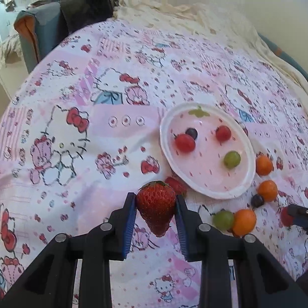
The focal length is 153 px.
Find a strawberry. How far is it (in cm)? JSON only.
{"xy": [155, 207], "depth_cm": 10.7}
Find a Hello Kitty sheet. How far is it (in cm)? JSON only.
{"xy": [74, 139], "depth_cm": 21.0}
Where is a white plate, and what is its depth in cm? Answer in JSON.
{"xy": [166, 149], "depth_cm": 22.8}
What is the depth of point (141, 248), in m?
0.168
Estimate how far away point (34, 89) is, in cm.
20.3
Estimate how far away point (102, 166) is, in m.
0.212
